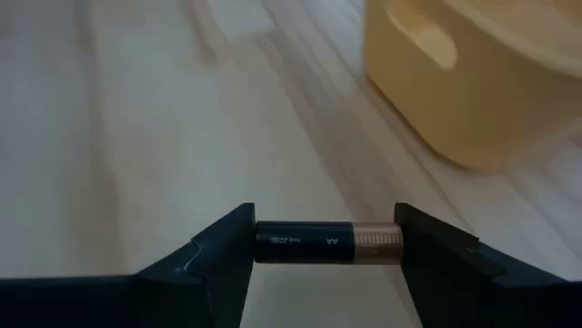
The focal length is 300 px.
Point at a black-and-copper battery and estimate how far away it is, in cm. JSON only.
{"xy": [340, 242], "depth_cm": 9.0}
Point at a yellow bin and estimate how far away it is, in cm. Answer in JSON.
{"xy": [474, 60], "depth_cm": 10.9}
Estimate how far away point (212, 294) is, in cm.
6.4
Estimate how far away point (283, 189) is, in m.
0.15
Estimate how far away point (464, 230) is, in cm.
14.4
